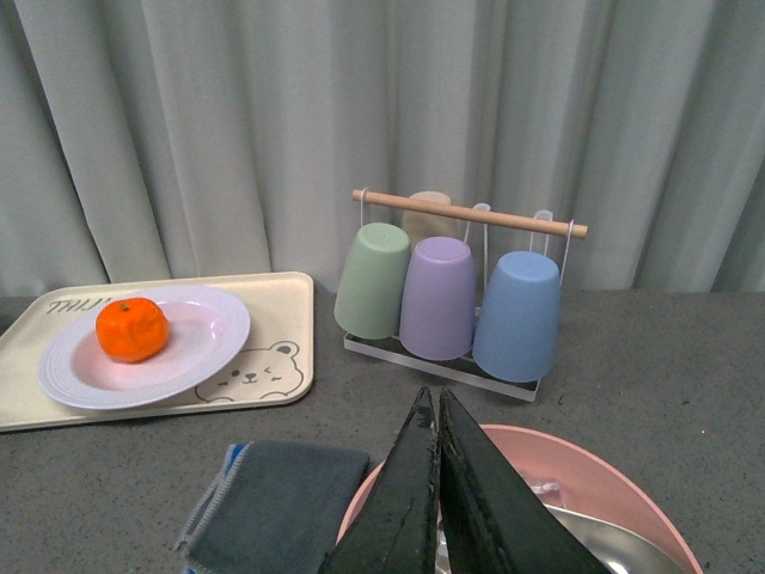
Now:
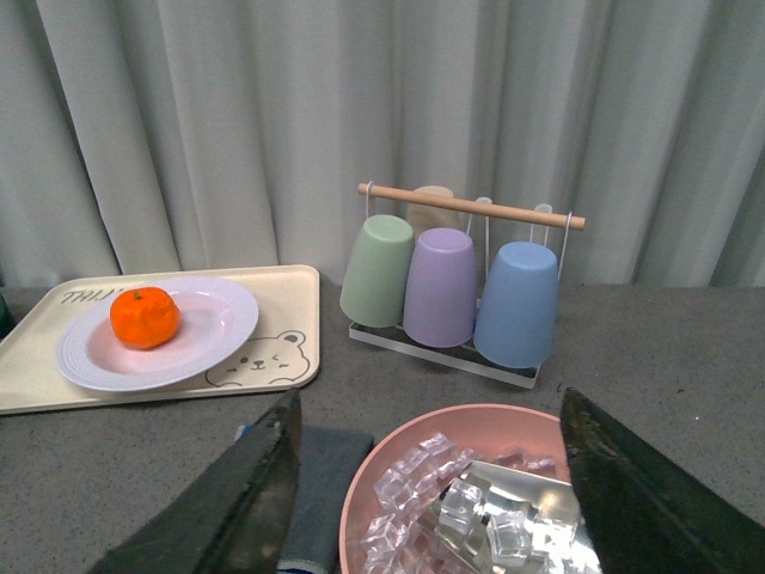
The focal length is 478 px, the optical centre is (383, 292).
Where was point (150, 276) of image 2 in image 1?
[138, 285]
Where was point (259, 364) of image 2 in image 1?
[251, 377]
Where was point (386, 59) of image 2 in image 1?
[380, 60]
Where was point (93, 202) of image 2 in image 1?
[79, 209]
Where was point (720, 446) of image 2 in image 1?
[728, 462]
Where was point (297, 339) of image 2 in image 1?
[290, 350]
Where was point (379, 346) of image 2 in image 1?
[375, 357]
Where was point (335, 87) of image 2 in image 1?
[328, 90]
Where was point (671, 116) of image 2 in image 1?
[673, 119]
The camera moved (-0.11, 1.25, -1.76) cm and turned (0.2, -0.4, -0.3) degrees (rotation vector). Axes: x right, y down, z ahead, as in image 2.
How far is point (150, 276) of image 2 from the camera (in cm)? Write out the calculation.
Match in image 1: (138, 285)
Lens distortion: small
Corrected for the turn = (138, 285) rotated by (-0.2, 0.4, 0.3) degrees = (142, 285)
Disparity in y = 285 - 276 = 9 px, too small to triangulate
Depth ≈ 70.4 cm
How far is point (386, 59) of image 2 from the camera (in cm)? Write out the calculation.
Match in image 1: (380, 60)
Lens distortion: small
Corrected for the turn = (380, 60) rotated by (-0.2, 0.4, 0.3) degrees = (385, 62)
Disparity in y = 62 - 59 = 3 px, too small to triangulate
Depth ≈ 57.0 cm
